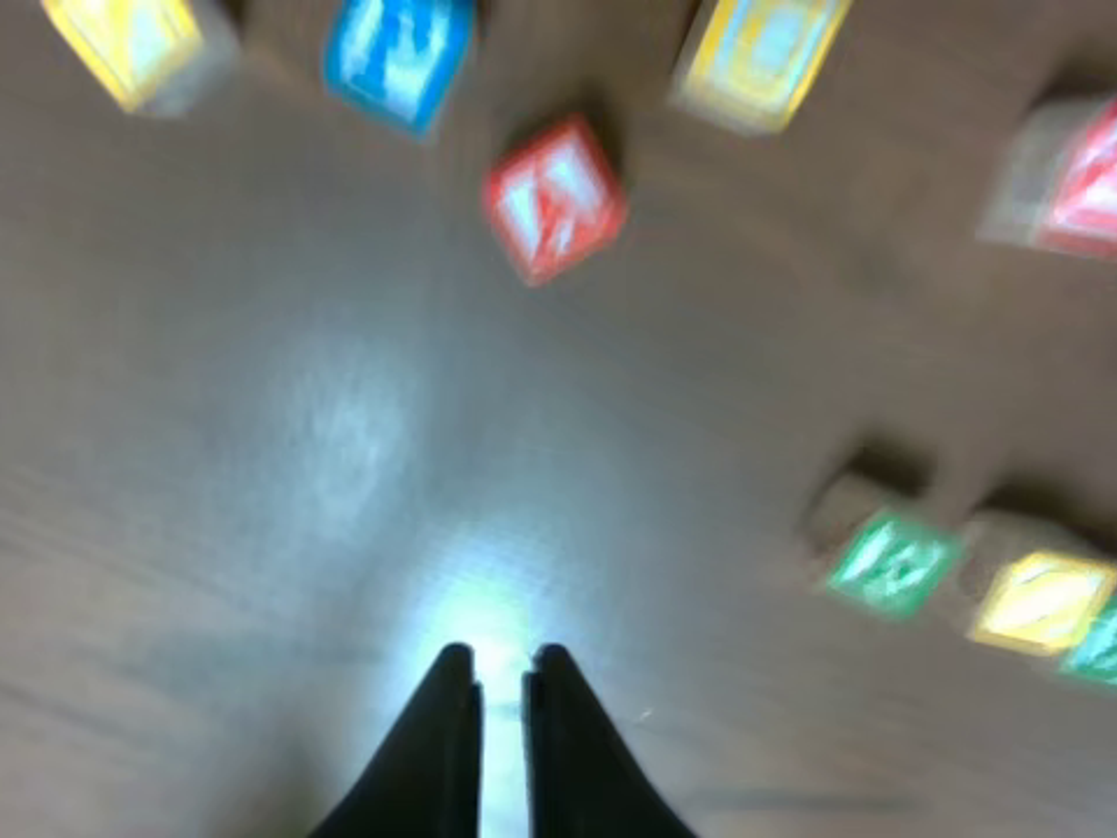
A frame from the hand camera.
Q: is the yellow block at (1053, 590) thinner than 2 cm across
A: no
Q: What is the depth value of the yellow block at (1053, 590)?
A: roughly 23.5 cm
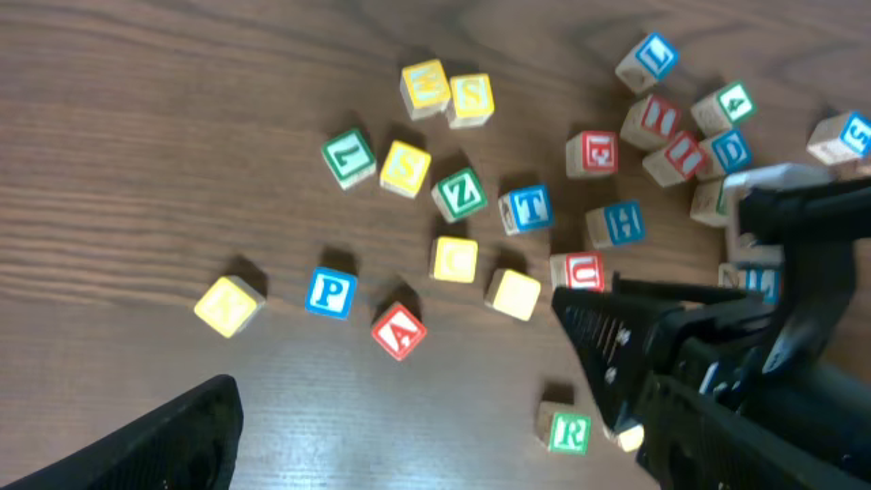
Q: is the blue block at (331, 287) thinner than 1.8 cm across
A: no
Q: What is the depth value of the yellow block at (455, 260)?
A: roughly 32.6 cm
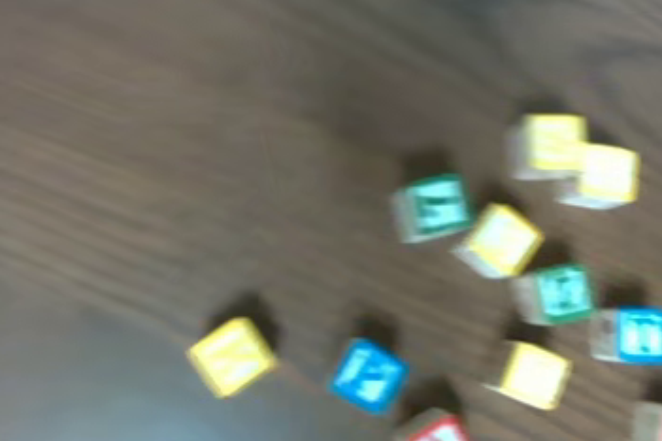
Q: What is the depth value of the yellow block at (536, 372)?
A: roughly 34.0 cm
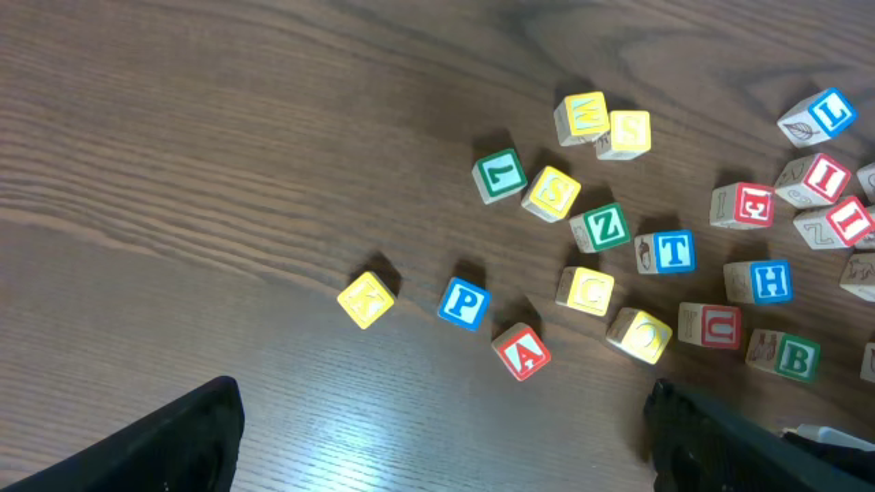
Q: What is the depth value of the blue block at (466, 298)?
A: roughly 32.1 cm
